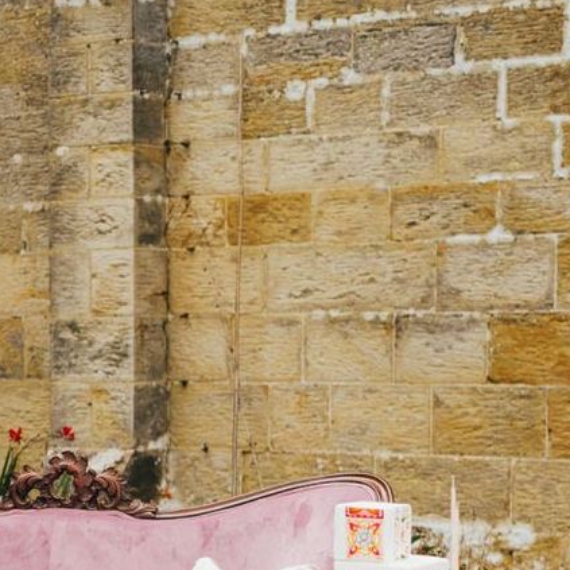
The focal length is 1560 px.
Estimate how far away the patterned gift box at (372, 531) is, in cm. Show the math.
Endpoints: (333, 531), (412, 531)
Real size ≈ 15.8 cm
Apparent size = 412 - 333 = 79 px
Distance from the camera = focal length × real size / apparent size = 1560 × 15.8 / 79 = 312.0 cm
